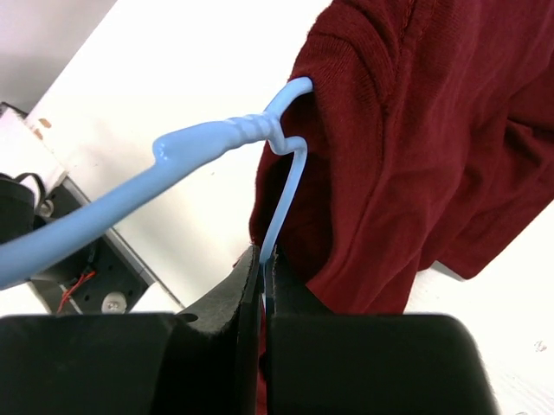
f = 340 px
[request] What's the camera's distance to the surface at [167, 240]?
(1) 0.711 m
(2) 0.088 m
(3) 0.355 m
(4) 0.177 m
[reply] 3
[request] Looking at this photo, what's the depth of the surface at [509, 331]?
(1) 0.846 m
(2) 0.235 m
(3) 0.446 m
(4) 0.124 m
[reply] 2
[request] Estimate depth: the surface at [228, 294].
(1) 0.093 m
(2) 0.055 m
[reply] 1
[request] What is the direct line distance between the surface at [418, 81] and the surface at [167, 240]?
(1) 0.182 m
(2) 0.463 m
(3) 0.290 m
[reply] 3
